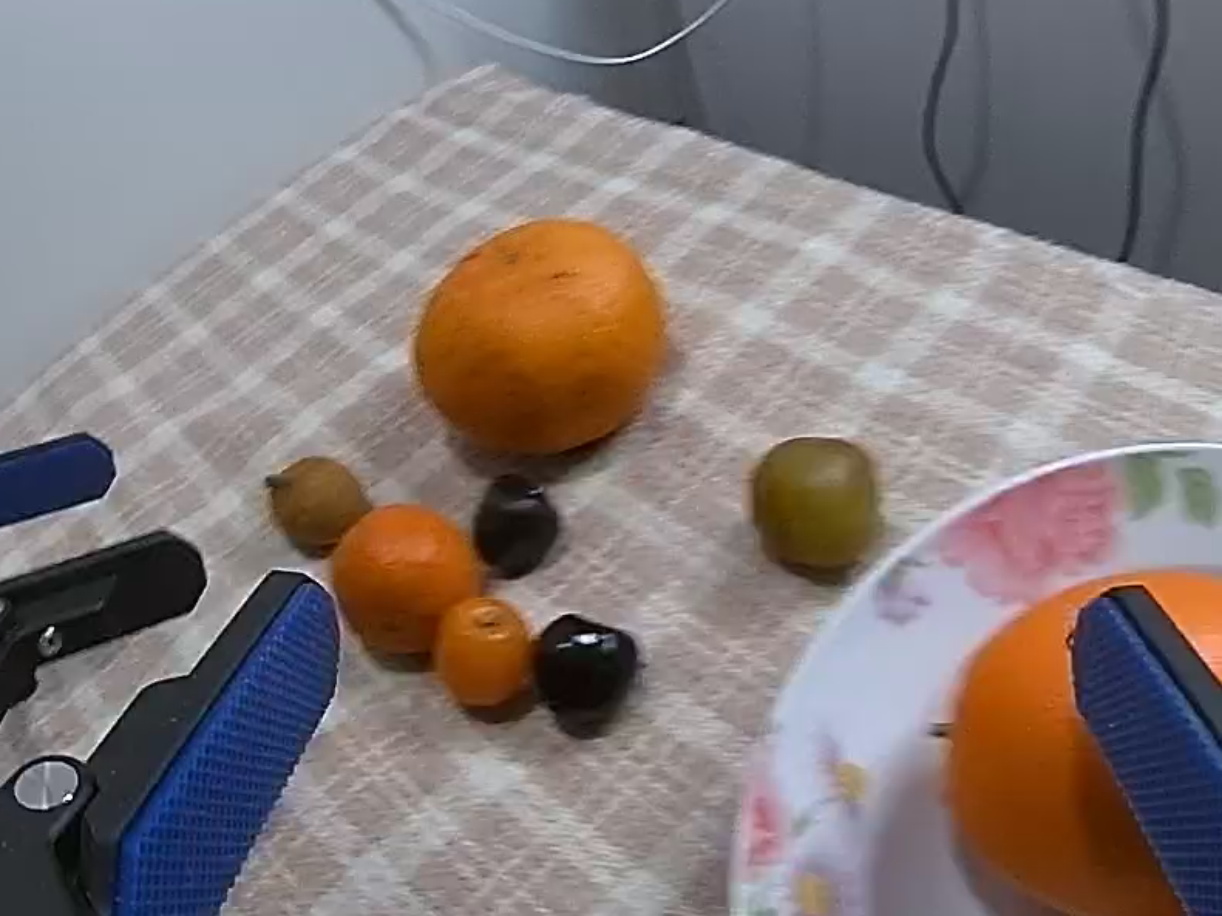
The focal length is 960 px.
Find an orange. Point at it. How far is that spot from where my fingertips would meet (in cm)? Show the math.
Where the fingertips would meet: pixel (707, 589), depth ≈ 12.9 cm
Orange: pixel (541, 335), depth ≈ 24.7 cm
Forward = object depth - fingertip depth = 24.7 - 12.9 = 11.8 cm
Right of the fingertips ≈ -4.2 cm
Down from the fingertips ≈ -3.4 cm
Distance = sqrt(forward^2 + right^2 + down^2) = sqrt(11.8^2 + (-4.2)^2 + (-3.4)^2) = 13.0 cm
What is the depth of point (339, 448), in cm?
29.4
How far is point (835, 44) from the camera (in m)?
0.545
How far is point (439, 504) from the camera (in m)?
0.271
